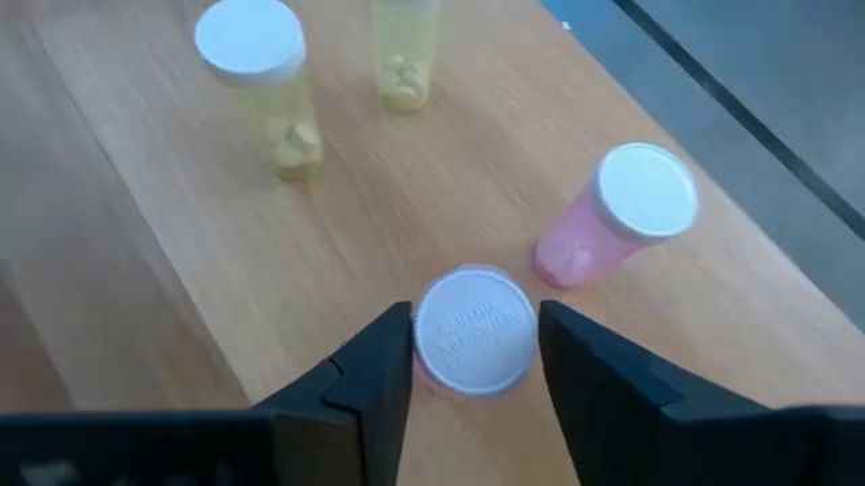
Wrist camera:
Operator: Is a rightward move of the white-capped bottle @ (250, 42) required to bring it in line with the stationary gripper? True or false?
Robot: true
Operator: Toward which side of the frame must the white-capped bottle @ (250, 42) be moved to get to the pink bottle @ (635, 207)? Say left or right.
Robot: right
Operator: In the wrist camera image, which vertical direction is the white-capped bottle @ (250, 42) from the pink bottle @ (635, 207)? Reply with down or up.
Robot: up
